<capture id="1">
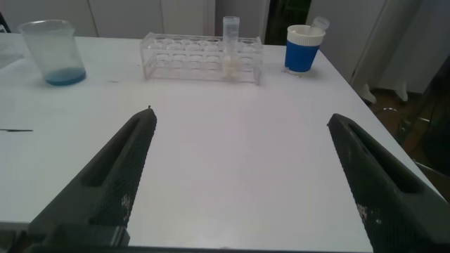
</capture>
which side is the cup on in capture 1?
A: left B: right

B

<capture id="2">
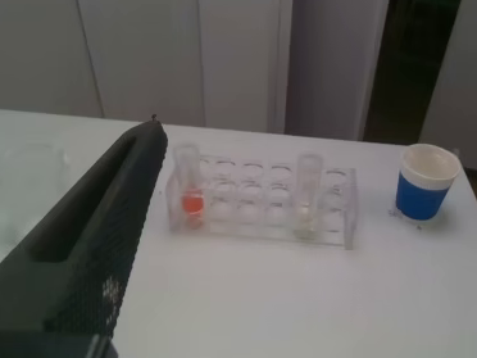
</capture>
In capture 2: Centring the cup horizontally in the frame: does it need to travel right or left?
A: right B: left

B

